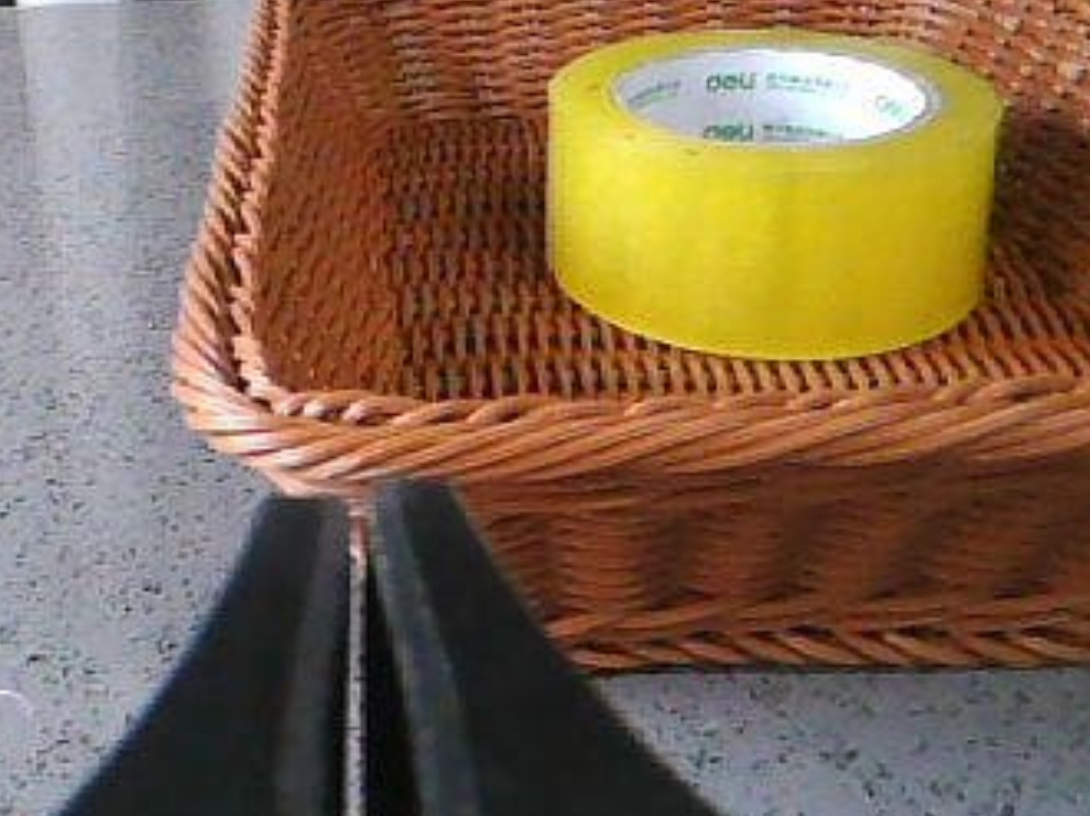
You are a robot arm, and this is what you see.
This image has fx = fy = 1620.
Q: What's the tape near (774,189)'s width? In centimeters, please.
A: Around 10.8 cm.
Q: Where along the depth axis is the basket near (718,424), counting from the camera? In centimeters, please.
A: Around 25.1 cm.
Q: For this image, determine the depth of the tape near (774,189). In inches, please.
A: Around 14.6 in.
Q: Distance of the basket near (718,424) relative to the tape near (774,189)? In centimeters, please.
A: Around 13.0 cm.
